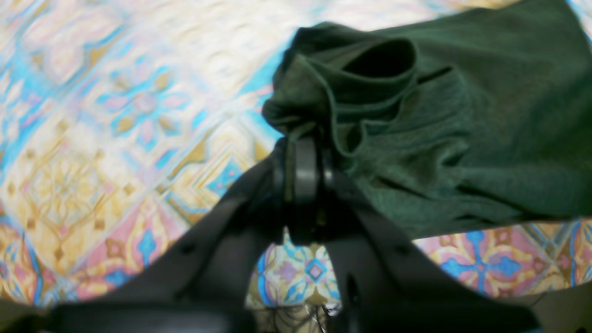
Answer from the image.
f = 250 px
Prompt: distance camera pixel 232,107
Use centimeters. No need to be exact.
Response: about 20 centimeters

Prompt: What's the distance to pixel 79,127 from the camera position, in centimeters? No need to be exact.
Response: about 19 centimeters

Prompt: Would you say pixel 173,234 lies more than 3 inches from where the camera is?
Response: yes

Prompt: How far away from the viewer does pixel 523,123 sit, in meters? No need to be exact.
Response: about 0.18 meters

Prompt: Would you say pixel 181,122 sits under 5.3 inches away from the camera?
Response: no

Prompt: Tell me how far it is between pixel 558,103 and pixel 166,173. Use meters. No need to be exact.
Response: about 0.30 meters

